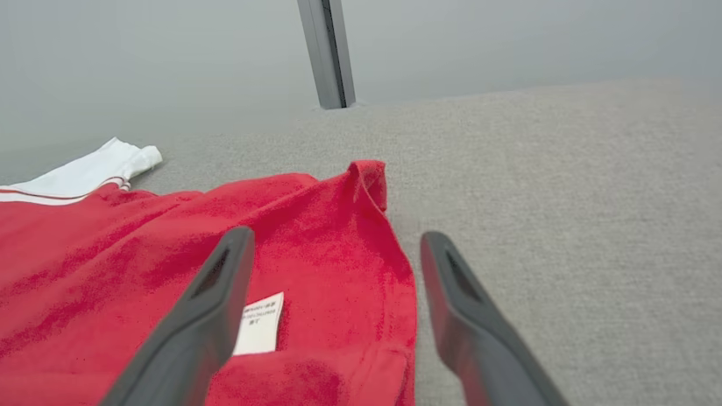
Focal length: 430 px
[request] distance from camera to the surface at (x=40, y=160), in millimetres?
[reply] 453
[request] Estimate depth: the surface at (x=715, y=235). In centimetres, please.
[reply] 22.7
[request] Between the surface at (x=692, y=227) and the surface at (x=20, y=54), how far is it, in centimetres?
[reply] 99.3
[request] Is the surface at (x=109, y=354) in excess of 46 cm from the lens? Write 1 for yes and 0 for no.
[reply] 0
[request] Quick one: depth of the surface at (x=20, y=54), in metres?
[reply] 0.748
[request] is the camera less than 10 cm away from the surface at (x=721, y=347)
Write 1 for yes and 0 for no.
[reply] 0
